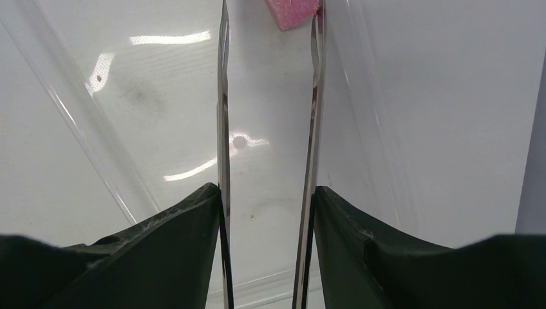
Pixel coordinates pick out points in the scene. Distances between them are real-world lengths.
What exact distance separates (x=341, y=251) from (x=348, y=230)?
1.1cm

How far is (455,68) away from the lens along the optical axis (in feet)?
0.73

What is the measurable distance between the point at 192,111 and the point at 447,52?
8.41 inches

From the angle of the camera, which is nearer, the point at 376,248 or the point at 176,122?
the point at 376,248

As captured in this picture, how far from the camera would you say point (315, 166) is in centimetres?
25.5

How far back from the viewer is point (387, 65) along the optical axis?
22.3 cm

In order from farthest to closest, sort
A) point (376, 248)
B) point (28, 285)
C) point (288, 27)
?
point (288, 27) > point (376, 248) > point (28, 285)

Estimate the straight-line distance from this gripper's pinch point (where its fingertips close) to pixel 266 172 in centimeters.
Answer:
10.8

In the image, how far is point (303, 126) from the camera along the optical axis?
0.24m

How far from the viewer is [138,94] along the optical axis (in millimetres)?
231

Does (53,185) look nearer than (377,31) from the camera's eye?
No

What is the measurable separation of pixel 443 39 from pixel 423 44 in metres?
0.02

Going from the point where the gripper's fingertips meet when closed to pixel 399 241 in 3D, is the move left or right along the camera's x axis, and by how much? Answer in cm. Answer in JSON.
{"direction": "right", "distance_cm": 3.6}

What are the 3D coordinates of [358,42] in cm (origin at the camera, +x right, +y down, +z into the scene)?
(6.9, -8.7, 21.7)

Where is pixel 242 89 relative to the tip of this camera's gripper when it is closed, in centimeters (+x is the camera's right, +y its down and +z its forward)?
(-2.1, -7.1, 8.1)

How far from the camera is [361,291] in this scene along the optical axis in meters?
0.07

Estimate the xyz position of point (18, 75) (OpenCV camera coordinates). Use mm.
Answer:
(-206, -63, 224)

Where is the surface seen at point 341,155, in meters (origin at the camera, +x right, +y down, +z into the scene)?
(0.064, 0.002, 0.251)

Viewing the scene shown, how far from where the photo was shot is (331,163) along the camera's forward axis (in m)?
0.25

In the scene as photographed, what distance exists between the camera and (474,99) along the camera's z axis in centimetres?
23.3

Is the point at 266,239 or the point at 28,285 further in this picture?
the point at 266,239

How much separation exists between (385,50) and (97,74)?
0.23m

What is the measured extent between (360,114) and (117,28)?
0.679ft

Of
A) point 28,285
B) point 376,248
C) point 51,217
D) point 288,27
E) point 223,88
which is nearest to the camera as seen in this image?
point 28,285

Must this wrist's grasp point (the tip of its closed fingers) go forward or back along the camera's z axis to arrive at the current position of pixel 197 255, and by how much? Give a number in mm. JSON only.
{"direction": "back", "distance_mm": 48}

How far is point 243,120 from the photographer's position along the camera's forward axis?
24.0cm

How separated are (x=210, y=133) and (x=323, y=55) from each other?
11.5cm
